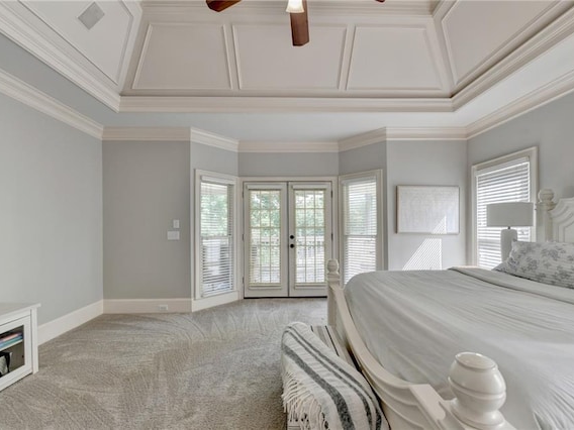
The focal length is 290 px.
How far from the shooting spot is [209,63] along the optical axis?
305cm

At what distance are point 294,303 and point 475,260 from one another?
2.57 meters

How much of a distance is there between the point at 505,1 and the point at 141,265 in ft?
15.7

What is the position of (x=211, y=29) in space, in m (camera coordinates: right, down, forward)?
(-0.73, -1.82, 2.83)

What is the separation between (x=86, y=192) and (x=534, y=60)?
4.91 meters

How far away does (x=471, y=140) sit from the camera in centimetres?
383

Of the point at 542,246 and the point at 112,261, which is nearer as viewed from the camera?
the point at 542,246

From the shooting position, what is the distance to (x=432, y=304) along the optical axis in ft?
4.73

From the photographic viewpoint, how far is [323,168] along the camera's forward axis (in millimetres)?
4586

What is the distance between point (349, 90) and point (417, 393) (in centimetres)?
314

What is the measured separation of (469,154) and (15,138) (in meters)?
5.22

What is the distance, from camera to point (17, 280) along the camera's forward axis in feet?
9.11

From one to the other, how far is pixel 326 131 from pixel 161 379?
3407 millimetres

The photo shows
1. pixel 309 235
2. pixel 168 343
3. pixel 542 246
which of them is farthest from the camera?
pixel 309 235

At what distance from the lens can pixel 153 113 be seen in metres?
3.42

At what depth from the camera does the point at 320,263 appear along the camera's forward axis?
181 inches

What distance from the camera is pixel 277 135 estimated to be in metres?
4.21

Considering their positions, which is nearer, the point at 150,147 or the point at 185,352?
the point at 185,352

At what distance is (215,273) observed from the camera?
14.1 ft

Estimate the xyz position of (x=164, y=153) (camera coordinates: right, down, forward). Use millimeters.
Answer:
(-1709, -857, 4056)

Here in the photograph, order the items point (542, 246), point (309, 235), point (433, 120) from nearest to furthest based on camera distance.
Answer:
point (542, 246) < point (433, 120) < point (309, 235)

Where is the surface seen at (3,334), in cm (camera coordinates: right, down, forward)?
(-217, 92, 227)

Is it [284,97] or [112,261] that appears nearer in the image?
[284,97]
